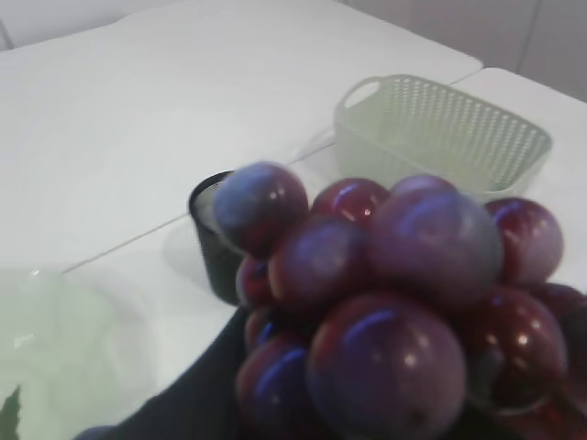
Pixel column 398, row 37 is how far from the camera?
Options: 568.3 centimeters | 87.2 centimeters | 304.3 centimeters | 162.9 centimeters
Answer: 87.2 centimeters
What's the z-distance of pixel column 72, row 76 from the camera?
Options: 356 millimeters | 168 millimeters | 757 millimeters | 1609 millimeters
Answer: 757 millimeters
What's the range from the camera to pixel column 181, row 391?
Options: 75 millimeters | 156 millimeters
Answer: 75 millimeters
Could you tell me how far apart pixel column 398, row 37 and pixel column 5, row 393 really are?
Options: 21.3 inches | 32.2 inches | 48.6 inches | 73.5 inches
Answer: 32.2 inches
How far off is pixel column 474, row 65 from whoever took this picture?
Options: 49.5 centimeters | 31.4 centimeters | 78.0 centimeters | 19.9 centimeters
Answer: 78.0 centimeters
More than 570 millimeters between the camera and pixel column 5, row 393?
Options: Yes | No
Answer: No
